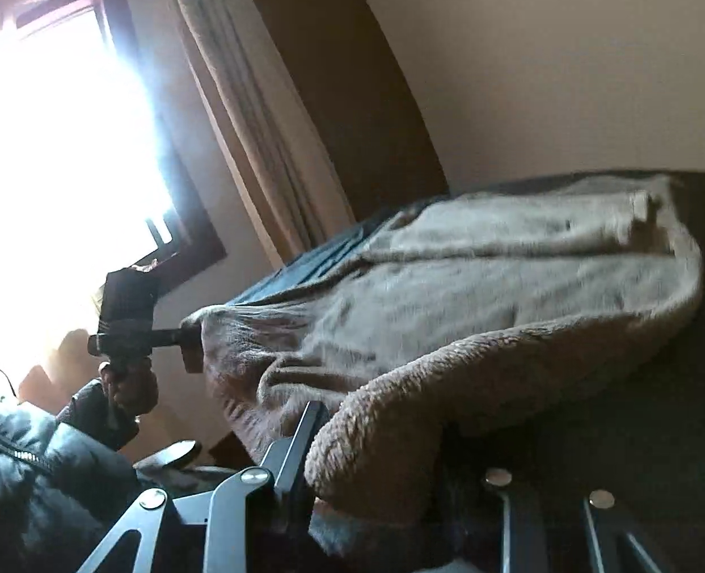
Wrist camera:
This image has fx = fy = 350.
What's the depth of the point at (134, 395) in this frame, in mm? Tell me briefly.
=> 373 millimeters, roughly.
Could you figure out which of the point at (442, 497) and the point at (459, 262) is farther away? Tell me briefly.
=> The point at (459, 262), I'd say.
From where this photo was taken, how far away is the point at (582, 72), in mm? Tell me briefly.
=> It's roughly 1183 millimeters from the lens.
does the point at (159, 500) sit further than 160 millimeters away from the lens
=> no
Tell me the distance from the viewpoint to the point at (556, 283). I need it in mm. Tell me briefly.
=> Around 254 millimeters.
Tell me the distance between the point at (459, 262) and the point at (556, 283). I need it in mm. Tell me briefly.
=> Straight line: 129 millimeters.
Could you check if the point at (602, 139) is closer to the camera than 1000 millimeters?
=> no
Between the point at (134, 395) and the point at (442, 497), what's the distance, in mm? Tell me briefly.
=> Estimated: 435 millimeters.
